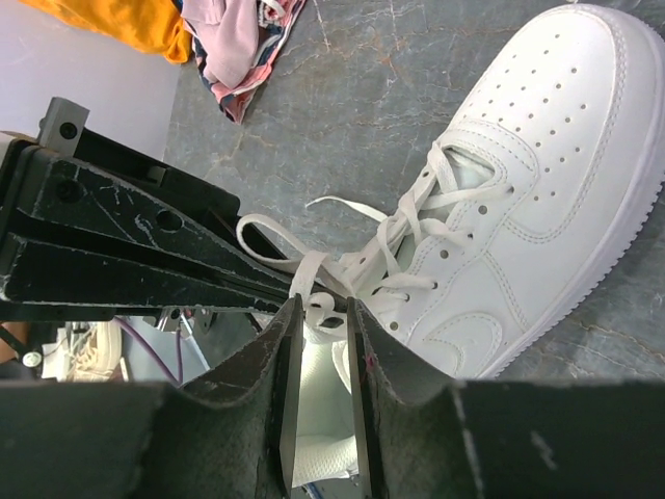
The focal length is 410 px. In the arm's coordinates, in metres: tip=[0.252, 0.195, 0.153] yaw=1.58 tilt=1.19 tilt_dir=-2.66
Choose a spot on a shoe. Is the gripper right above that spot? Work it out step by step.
Shoe: at (540, 187)
Where the gripper would land: (409, 303)
Offset right in the picture ≈ 0.047 m
Offset up in the picture ≈ 0.049 m
Picture right, in the arm's axes = (cos(yaw), sin(yaw)) = (cos(1.58), sin(1.58)) = (-0.009, 1.000)
Picture up, in the arm's axes = (-sin(yaw), cos(yaw)) = (-1.000, -0.009)
Move = offset right × picture right + offset up × picture up = 0.047 × (-0.009, 1.000) + 0.049 × (-1.000, -0.009) = (-0.049, 0.047) m
Target = tip + move = (0.252, 0.195) + (-0.049, 0.047) = (0.203, 0.242) m
Length of the move = √((-0.049)² + 0.047²) = 0.068 m
Lined up (within 0.02 m)? 0.068 ≥ 0.02, so no
